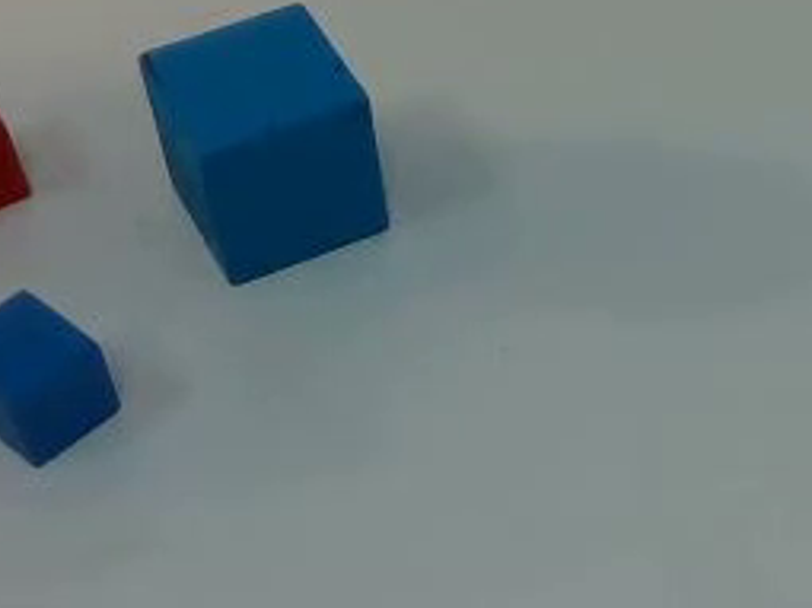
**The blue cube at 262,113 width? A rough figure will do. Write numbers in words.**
Six centimetres.

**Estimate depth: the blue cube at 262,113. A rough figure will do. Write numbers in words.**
Fifty-two centimetres.

